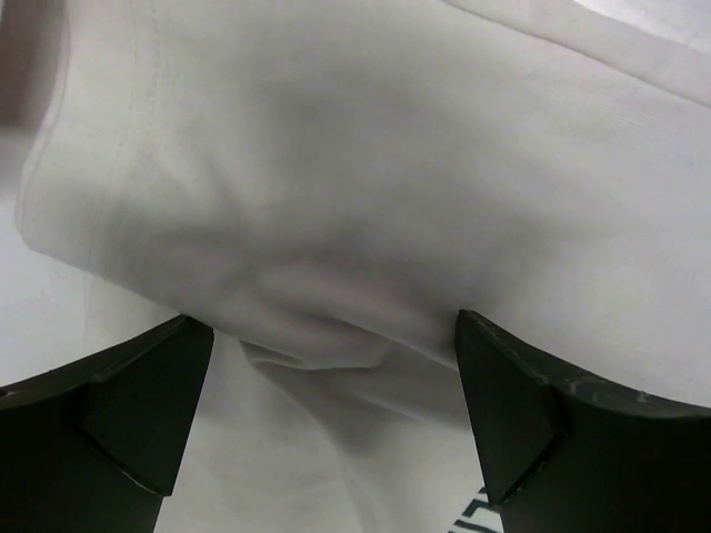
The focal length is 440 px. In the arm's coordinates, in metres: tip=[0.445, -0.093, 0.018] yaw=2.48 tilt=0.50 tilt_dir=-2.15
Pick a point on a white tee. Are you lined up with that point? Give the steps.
White tee: at (314, 177)
Going straight down, the gripper lands at: (331, 317)
Gap right in the picture ≈ -0.005 m
Gap up in the picture ≈ 0.047 m
Picture right, in the arm's axes = (cos(yaw), sin(yaw)) = (cos(2.48), sin(2.48)) = (-0.789, 0.614)
Picture up, in the arm's axes = (-sin(yaw), cos(yaw)) = (-0.614, -0.789)
Move = gap right × picture right + gap up × picture up = -0.005 × (-0.789, 0.614) + 0.047 × (-0.614, -0.789) = (-0.025, -0.040) m
Goal = tip + move = (0.445, -0.093) + (-0.025, -0.040) = (0.420, -0.133) m
Length of the move = √((-0.025)² + (-0.040)²) = 0.047 m
Lined up (within 0.02 m)? 0.047 ≥ 0.02, so no
